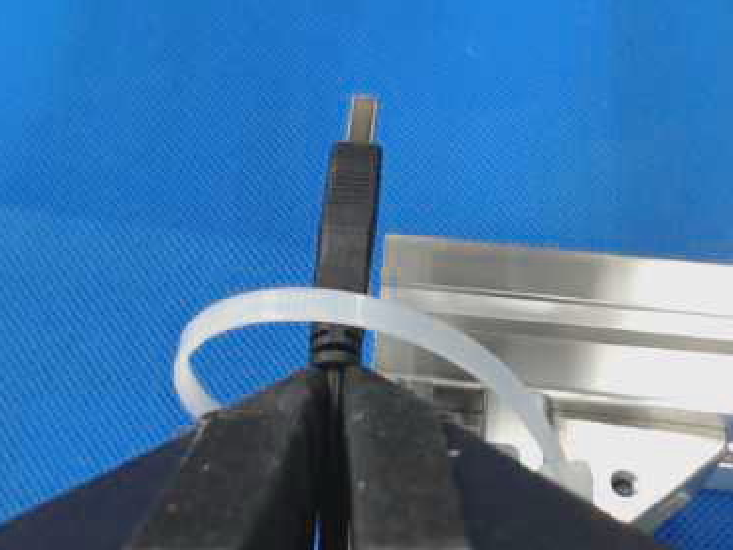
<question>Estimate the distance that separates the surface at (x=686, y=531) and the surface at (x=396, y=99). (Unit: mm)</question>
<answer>110 millimeters or so.</answer>
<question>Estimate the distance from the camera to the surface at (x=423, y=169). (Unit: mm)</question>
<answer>Maybe 265 millimeters.</answer>
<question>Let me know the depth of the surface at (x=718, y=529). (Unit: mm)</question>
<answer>221 millimeters from the camera.</answer>
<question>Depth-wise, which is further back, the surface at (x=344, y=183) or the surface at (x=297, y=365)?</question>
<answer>The surface at (x=297, y=365) sits farther back.</answer>
